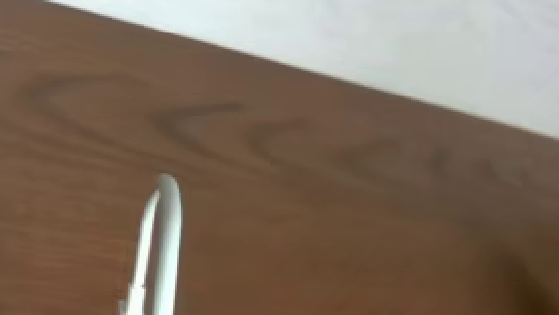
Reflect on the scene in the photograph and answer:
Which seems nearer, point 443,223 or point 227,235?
point 227,235

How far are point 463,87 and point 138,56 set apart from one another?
0.400 meters

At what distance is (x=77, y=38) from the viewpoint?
1.694 ft

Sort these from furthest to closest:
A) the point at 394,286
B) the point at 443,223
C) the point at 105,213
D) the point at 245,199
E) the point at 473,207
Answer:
the point at 473,207
the point at 443,223
the point at 394,286
the point at 245,199
the point at 105,213

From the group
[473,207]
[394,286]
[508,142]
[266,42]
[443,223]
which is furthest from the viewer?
[508,142]

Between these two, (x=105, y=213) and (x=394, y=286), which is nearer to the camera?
(x=105, y=213)

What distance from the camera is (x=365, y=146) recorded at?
67.7cm

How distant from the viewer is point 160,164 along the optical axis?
19.59 inches

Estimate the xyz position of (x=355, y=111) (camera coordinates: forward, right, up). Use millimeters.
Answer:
(700, 74, 46)

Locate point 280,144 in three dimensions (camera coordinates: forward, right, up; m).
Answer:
(0.598, -0.001, 0.011)

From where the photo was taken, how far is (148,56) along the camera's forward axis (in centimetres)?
55.6

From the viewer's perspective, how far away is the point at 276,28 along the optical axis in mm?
620

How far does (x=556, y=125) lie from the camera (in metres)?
0.916

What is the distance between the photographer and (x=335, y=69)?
2.282 feet

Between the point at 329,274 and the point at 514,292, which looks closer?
the point at 329,274

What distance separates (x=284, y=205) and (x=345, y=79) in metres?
0.207

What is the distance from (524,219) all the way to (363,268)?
290 mm

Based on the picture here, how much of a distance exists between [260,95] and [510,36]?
276 mm

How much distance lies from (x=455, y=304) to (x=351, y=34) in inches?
10.74

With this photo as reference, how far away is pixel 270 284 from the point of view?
0.501 m

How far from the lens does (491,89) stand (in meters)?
0.801

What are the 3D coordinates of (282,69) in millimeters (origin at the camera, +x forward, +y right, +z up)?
(662, 0, 86)

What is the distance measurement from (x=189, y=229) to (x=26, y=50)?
0.187 m
